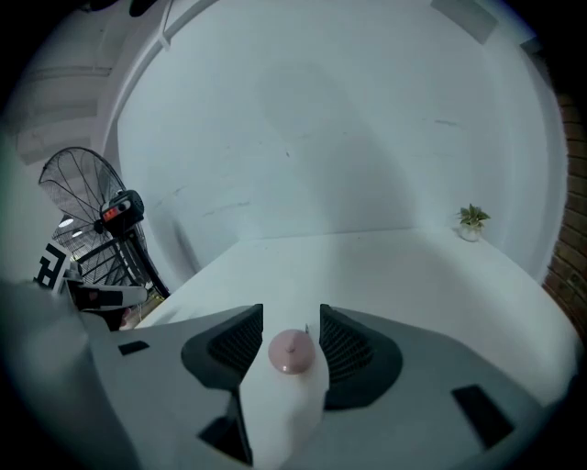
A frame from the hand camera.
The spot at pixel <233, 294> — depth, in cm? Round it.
25
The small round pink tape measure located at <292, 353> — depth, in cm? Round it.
13
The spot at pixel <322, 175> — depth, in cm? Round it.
35
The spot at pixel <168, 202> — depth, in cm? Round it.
57
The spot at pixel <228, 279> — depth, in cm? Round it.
29
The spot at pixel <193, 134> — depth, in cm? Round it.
39
